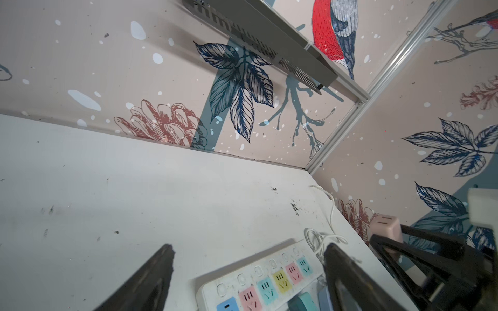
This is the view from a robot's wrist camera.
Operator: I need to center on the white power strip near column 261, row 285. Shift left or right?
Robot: For the white power strip near column 261, row 285, it's right.
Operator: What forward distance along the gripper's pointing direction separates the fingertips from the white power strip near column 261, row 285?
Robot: 0.119 meters ahead.
